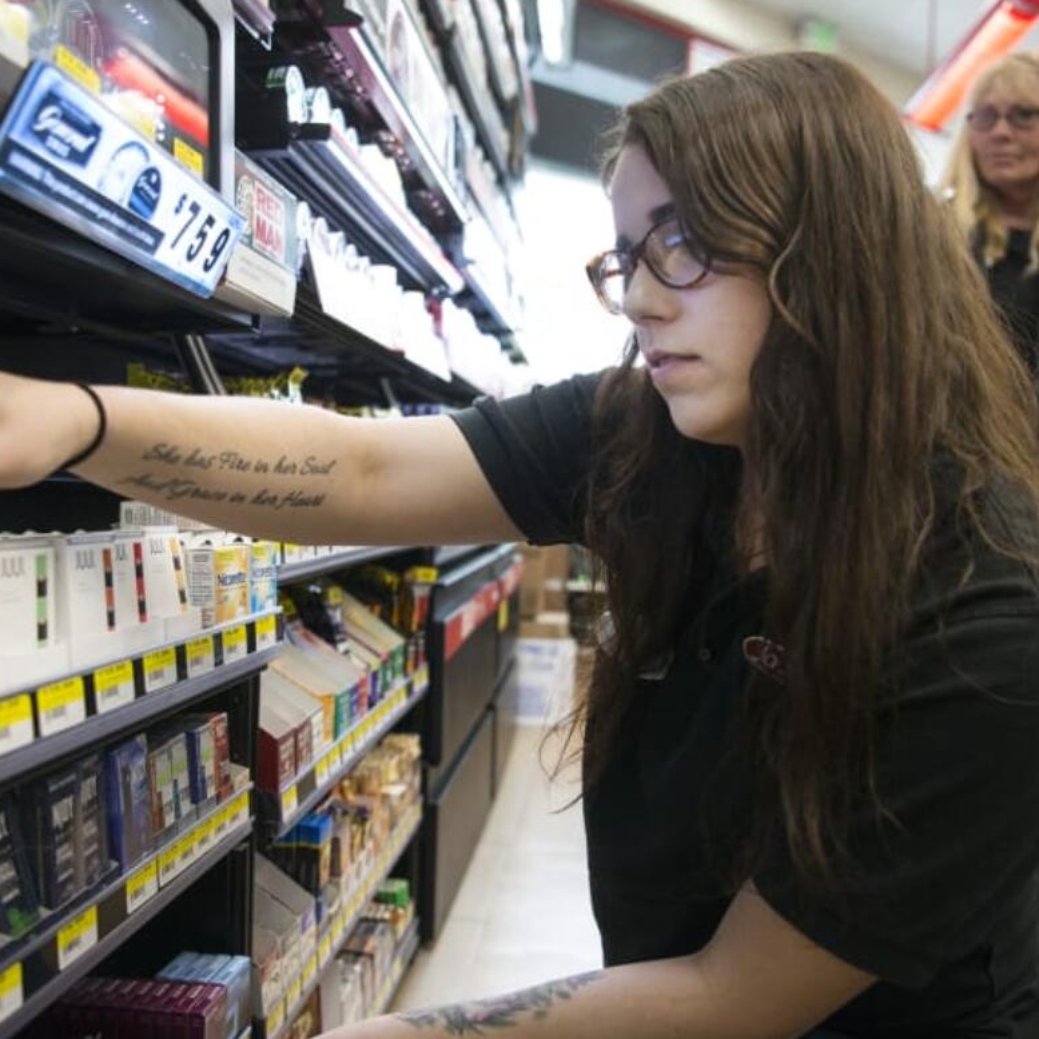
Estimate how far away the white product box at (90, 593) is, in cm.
99.2
